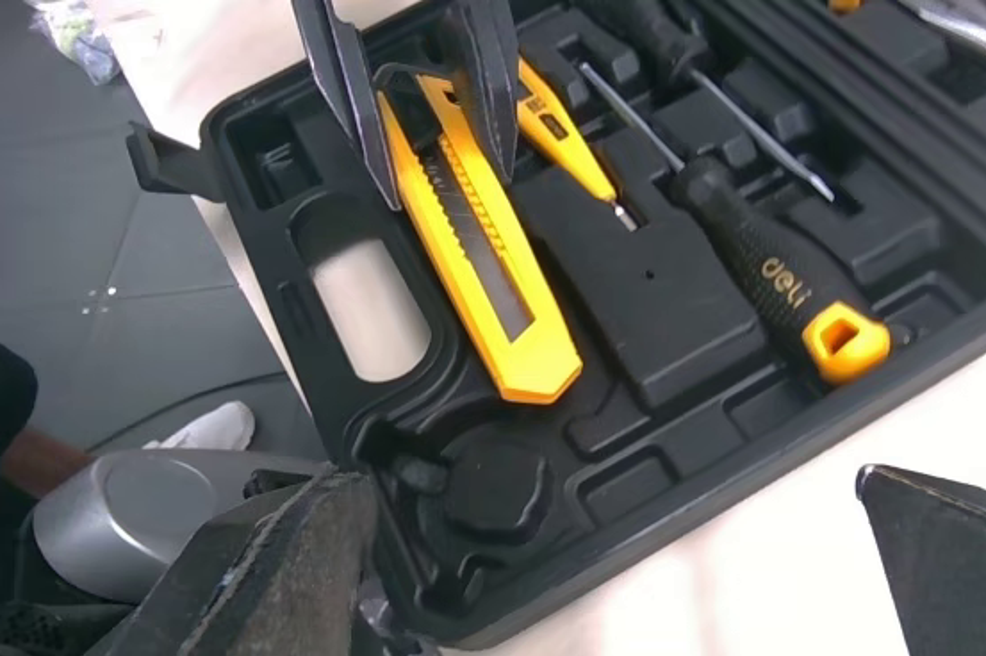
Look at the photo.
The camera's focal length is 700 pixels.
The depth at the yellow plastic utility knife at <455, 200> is 8.5 in.
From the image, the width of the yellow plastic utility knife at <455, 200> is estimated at 1.1 in.
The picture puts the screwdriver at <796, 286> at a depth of 7.5 in.
